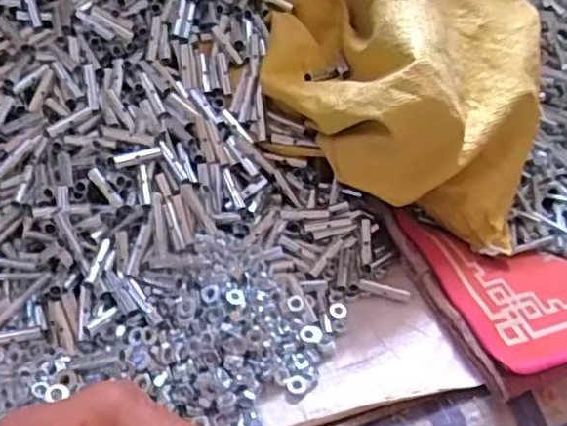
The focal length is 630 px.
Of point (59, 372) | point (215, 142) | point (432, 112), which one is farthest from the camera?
point (215, 142)

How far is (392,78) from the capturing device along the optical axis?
482mm

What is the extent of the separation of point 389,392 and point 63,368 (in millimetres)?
233

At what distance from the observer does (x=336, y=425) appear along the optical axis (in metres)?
0.442

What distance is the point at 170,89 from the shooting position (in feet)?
1.823

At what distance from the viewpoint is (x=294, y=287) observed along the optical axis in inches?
20.01

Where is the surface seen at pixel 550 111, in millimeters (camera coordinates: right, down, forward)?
(293, -111, 689)

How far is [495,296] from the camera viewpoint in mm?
516

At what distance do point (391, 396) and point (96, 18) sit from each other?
417 millimetres

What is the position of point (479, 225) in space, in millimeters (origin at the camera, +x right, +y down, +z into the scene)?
(170, 10, 545)

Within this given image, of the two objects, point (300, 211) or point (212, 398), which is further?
point (300, 211)

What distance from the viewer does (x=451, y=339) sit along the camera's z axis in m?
0.501

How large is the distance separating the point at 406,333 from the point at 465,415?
7.3 cm

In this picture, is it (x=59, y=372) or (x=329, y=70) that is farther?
(x=329, y=70)

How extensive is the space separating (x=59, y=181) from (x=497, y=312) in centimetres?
36.6

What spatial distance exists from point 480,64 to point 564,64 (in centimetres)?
20.0

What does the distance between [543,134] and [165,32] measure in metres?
0.412

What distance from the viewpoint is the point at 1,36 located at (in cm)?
55.5

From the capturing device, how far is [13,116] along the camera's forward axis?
530mm

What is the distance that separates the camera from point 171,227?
501 millimetres

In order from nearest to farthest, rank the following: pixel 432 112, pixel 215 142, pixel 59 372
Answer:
pixel 59 372, pixel 432 112, pixel 215 142

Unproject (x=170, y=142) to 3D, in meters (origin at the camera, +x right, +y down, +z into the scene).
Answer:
(-0.098, -0.061, 0.540)

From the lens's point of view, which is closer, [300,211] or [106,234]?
[106,234]
